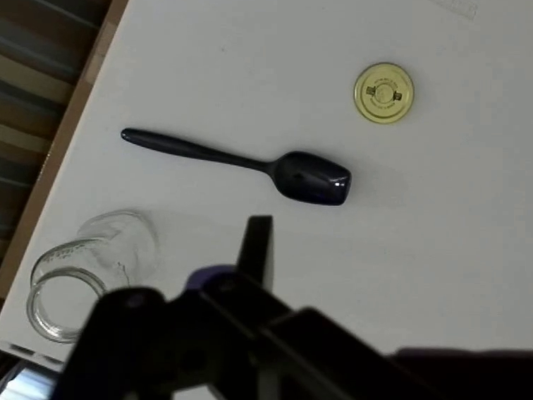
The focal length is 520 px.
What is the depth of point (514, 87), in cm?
59.1
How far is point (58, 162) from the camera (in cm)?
58.0
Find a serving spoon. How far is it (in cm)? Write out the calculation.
Location: (295, 173)
Edge pixels: (133, 128), (349, 190)
Size in pixels = sqrt((349 - 133)**2 + (190 - 128)**2) = 225 px
Physical size ~ 24.2 cm
Distance from the camera = focal length * physical size / size in pixels = 520 * 24.2 / 225 = 55.9 cm
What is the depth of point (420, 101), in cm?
58.2
